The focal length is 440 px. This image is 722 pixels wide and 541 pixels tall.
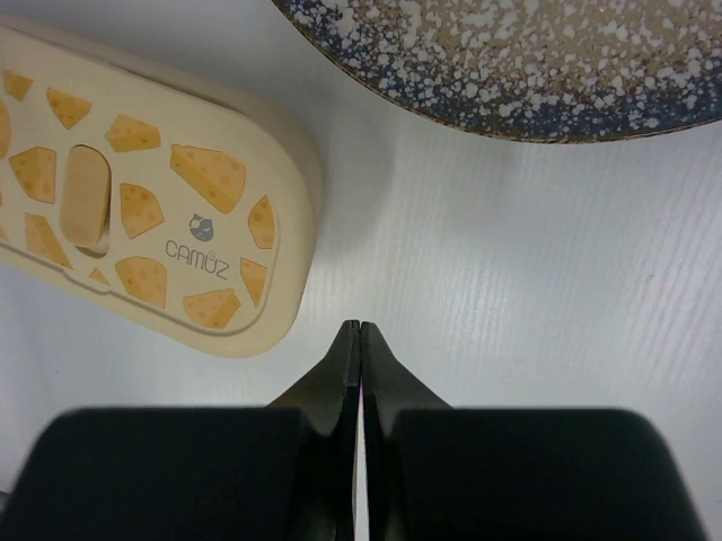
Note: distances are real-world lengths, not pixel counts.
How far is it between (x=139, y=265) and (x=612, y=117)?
189 mm

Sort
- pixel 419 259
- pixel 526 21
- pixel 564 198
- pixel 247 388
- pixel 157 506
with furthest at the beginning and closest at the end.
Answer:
1. pixel 247 388
2. pixel 419 259
3. pixel 564 198
4. pixel 526 21
5. pixel 157 506

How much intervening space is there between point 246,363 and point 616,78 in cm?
22.4

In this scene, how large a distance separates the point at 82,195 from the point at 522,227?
181 mm

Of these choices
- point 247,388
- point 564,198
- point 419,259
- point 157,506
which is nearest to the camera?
point 157,506

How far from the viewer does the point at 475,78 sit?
0.531 feet

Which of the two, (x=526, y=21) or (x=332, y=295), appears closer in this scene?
(x=526, y=21)

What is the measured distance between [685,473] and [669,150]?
16.3 centimetres

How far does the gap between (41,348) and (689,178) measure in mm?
377

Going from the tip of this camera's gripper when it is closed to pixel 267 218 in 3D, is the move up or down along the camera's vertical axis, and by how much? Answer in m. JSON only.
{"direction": "up", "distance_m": 0.040}

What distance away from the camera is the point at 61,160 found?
0.563ft

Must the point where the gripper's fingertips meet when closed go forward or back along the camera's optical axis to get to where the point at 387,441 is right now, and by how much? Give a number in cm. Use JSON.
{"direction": "back", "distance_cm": 10.6}

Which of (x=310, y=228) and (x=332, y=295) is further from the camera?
(x=332, y=295)

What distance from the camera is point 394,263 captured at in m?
0.211

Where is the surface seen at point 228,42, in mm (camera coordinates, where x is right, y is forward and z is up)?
(-59, 188, 100)

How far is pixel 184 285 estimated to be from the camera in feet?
0.593

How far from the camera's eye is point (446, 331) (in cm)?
22.0

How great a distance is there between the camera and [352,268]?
21.8 centimetres

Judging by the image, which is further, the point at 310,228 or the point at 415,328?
the point at 415,328

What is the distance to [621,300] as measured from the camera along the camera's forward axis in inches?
7.62

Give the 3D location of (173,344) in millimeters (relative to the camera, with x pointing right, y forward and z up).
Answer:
(-116, 265, -42)

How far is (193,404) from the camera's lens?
282 mm

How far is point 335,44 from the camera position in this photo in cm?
16.1

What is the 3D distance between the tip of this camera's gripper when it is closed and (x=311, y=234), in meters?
0.039

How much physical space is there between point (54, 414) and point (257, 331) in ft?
0.807

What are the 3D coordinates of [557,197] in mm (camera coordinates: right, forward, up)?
(80, 183, 32)

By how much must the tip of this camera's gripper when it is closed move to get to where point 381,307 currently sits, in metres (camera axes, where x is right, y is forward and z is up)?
(0.010, 0.073, 0.003)
